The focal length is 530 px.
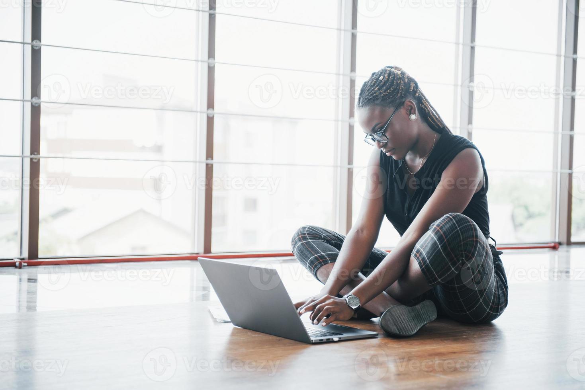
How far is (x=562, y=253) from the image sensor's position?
4.49m

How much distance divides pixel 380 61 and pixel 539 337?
11.4 ft

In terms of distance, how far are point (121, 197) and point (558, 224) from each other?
13.2 ft

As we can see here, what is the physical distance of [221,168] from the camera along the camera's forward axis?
13.3ft

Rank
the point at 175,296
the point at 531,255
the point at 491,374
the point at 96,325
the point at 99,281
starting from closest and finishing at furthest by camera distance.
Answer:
the point at 491,374, the point at 96,325, the point at 175,296, the point at 99,281, the point at 531,255

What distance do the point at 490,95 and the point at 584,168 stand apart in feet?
4.22

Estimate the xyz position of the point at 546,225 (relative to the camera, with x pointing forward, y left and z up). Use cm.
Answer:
(516, -245, -30)

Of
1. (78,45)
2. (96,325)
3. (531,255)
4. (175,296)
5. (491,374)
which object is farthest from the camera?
(531,255)

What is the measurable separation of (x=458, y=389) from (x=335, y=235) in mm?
852

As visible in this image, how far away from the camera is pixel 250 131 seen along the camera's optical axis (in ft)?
13.6

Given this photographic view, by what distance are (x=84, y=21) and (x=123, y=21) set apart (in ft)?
0.84

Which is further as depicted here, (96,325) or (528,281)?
(528,281)

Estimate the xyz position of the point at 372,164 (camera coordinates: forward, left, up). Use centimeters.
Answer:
(174, -26, 10)

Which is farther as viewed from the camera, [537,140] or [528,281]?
[537,140]

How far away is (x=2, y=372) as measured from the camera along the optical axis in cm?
104

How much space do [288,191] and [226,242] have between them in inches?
25.5

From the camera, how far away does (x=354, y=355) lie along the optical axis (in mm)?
1205

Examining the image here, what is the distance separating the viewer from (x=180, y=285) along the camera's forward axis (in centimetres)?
272

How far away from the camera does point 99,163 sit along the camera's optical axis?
374cm

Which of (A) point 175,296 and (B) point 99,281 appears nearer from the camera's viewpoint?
(A) point 175,296

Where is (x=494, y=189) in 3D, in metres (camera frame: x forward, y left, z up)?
(4.93, -1.86, 0.05)

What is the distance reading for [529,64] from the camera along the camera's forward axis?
198 inches

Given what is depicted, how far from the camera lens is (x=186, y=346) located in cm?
128
